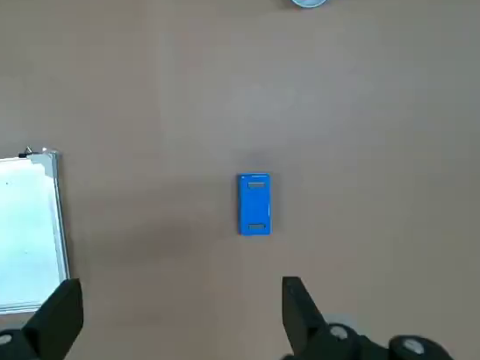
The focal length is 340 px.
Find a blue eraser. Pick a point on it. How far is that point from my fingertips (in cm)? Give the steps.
Where the fingertips would meet: pixel (185, 279), depth ≈ 15.6 cm
Blue eraser: pixel (254, 185), depth ≈ 58.9 cm
Ahead = object depth - fingertip depth = 58.9 - 15.6 = 43.3 cm
Right of the fingertips ≈ 9.5 cm
Down from the fingertips ≈ -1.1 cm
Straight-line distance = √(ahead² + right² + down²) = √(43.3² + 9.5² + (-1.1)²) = 44.3 cm
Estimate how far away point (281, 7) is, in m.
0.599
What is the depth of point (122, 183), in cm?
62.9
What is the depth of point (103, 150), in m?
0.627
